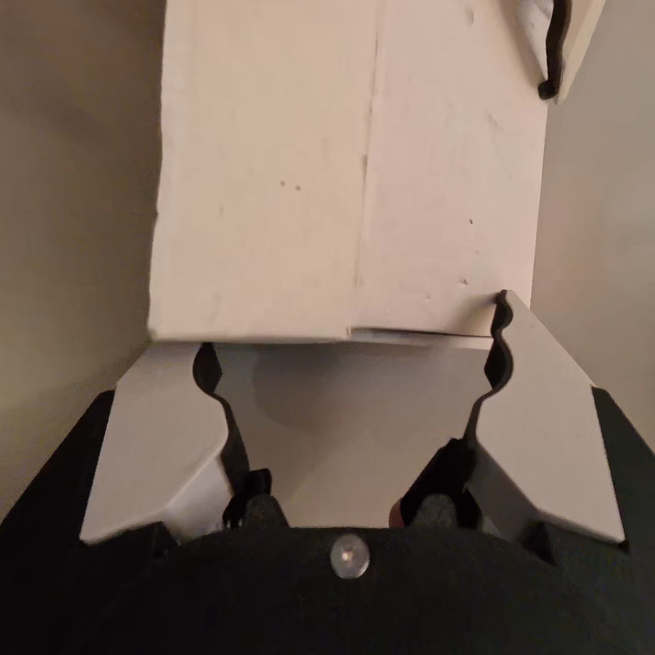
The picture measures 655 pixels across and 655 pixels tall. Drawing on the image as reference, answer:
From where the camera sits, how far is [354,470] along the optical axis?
189 millimetres

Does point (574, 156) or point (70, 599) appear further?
point (574, 156)

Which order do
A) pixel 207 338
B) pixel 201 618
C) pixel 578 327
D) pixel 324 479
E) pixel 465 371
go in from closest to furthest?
pixel 201 618, pixel 207 338, pixel 324 479, pixel 465 371, pixel 578 327

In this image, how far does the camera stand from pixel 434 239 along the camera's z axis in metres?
0.118

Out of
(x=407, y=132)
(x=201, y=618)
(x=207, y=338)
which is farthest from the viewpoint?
(x=407, y=132)

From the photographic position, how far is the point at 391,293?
110 mm

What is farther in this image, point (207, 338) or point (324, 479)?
point (324, 479)

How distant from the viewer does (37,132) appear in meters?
0.142

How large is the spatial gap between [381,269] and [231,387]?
0.100m

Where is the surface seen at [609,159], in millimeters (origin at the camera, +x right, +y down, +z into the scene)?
(208, -123, 230)

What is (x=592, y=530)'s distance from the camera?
0.054 meters

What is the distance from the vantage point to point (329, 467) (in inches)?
7.26

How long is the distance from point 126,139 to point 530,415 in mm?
181

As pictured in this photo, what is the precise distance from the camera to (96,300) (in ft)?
0.494

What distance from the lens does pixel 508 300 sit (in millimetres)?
116

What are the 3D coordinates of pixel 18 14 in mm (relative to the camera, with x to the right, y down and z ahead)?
(-117, -120, 138)

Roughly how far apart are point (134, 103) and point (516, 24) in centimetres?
16.3

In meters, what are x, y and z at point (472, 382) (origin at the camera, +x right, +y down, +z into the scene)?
(0.093, 0.035, 0.208)

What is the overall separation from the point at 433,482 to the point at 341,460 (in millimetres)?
54

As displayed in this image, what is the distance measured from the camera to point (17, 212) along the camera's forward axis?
142 mm

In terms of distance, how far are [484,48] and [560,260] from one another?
0.512 ft

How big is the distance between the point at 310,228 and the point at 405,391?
5.18 inches
